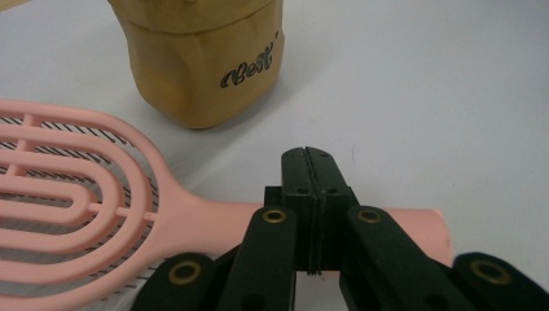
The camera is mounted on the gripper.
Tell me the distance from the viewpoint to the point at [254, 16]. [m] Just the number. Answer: 0.117
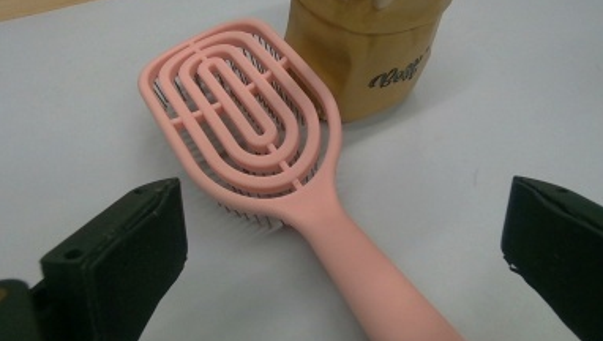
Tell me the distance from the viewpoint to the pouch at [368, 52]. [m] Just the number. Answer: 0.157
